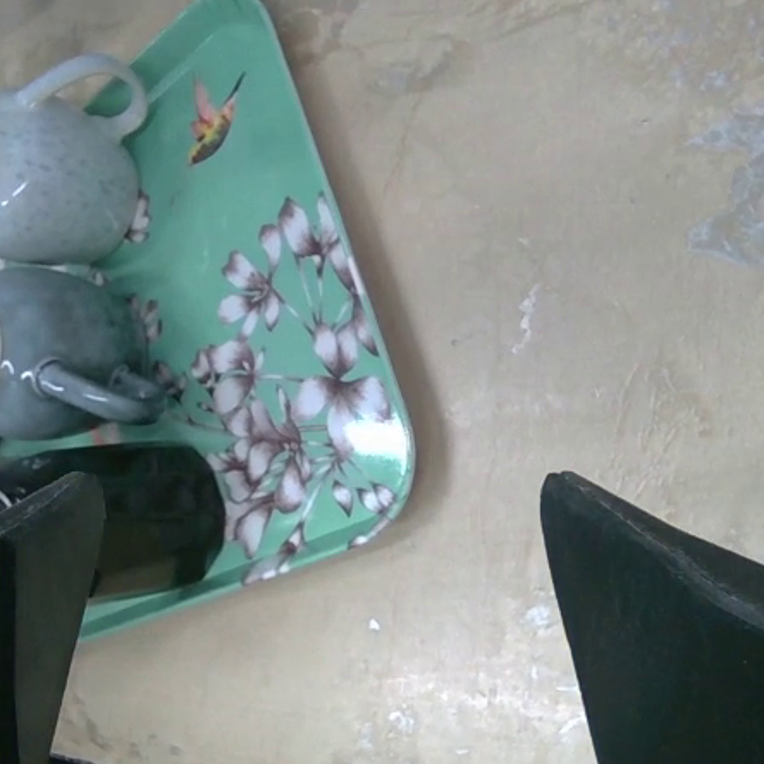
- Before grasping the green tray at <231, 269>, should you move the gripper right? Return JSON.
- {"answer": false}
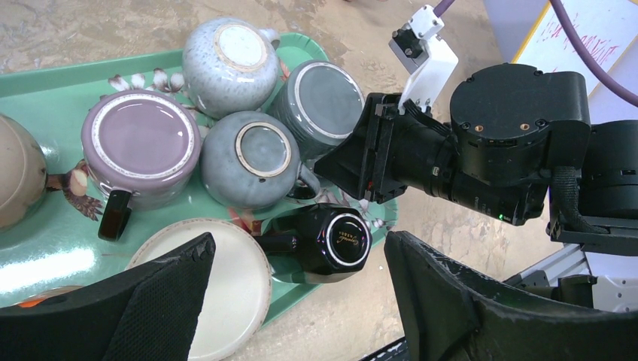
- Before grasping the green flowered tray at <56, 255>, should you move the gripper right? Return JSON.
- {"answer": false}
